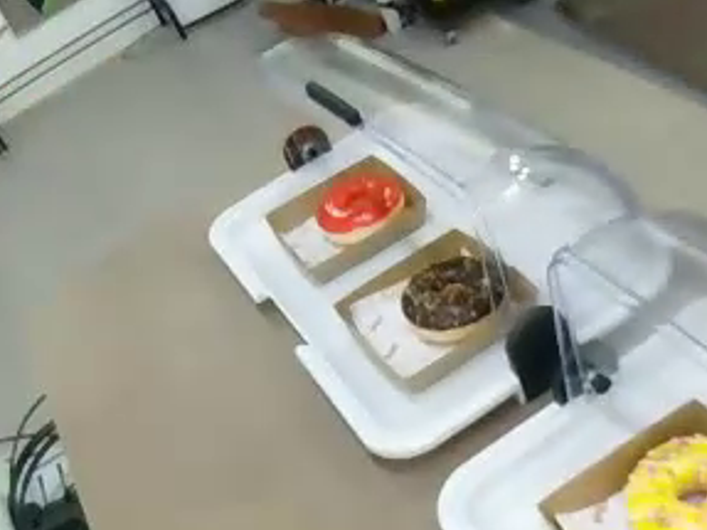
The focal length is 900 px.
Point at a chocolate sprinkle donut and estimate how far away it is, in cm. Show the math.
Position in the image: (454, 294)
Endpoints: (402, 311), (496, 280)
Size in pixels = sqrt((496 - 402)^2 + (311 - 280)^2) = 99 px
Real size ≈ 8.6 cm
Depth = focal length * real size / size in pixels = 900 * 8.6 / 99 = 78.2 cm
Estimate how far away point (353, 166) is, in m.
0.963
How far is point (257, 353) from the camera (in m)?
0.866
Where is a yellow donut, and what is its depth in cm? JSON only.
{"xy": [693, 494], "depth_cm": 55.4}
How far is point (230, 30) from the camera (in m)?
3.776
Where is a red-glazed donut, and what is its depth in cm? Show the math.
Position in the image: (360, 203)
Endpoints: (319, 226), (400, 185)
Size in pixels = sqrt((400 - 319)^2 + (226 - 185)^2) = 91 px
Real size ≈ 9.5 cm
Depth = focal length * real size / size in pixels = 900 * 9.5 / 91 = 94.0 cm
